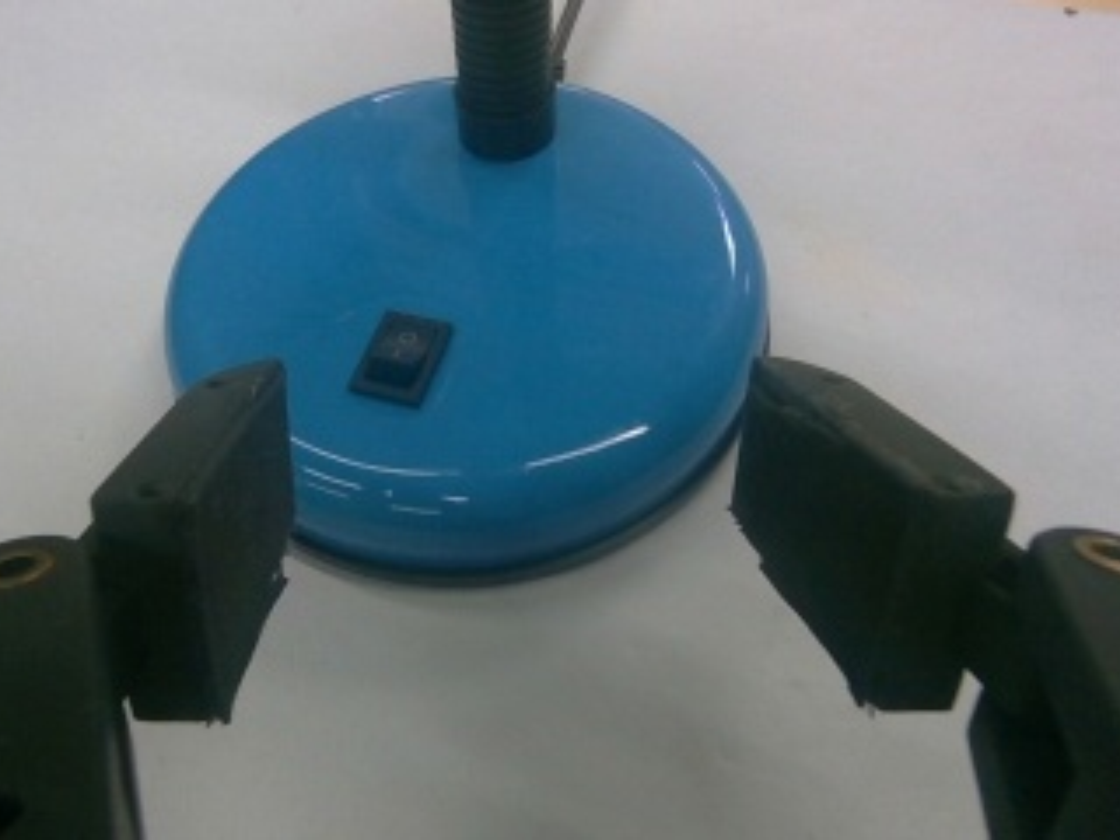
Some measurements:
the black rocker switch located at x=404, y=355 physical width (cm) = 1.4
